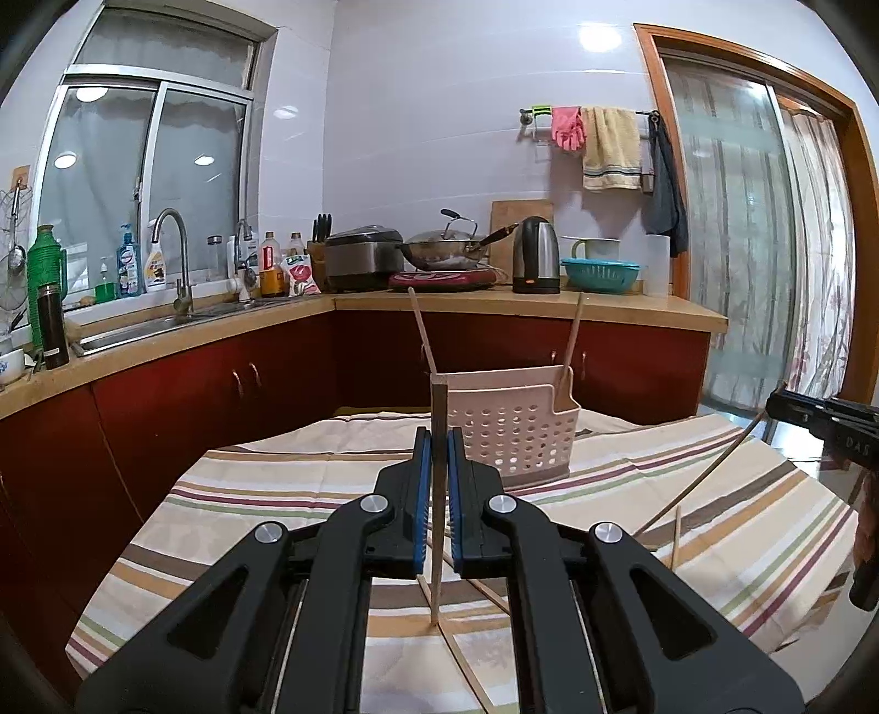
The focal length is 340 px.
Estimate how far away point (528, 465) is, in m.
0.405
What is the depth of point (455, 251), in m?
1.068
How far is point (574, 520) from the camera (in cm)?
33.8
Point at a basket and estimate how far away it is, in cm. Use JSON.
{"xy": [520, 427], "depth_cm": 38.5}
